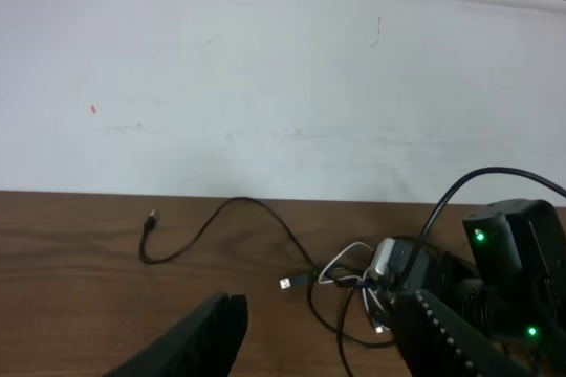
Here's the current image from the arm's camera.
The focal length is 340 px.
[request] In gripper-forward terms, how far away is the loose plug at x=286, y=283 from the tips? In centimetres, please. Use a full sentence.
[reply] The forward distance from the fingertips along the approach axis to the loose plug at x=286, y=283 is 31.6 cm.
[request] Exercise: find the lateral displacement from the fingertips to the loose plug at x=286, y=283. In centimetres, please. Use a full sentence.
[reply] Lining my fingers up with the loose plug at x=286, y=283 takes a sideways move of 5.2 cm to the left.
